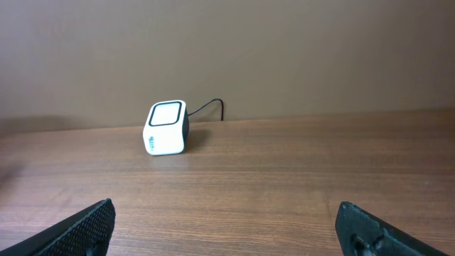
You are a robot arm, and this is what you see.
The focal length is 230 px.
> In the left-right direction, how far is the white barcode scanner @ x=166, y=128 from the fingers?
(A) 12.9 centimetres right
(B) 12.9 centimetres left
B
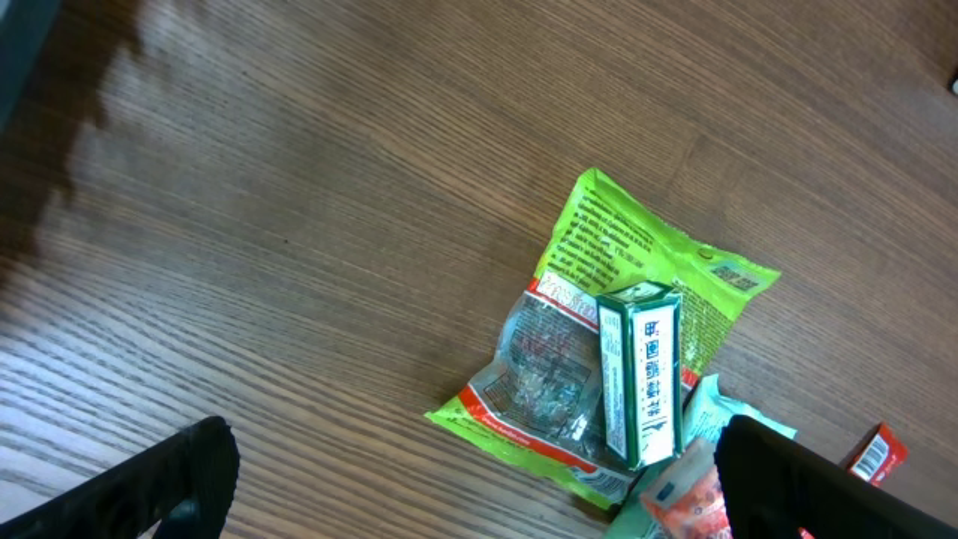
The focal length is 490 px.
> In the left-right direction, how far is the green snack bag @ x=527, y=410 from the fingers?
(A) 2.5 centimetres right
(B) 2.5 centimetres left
A
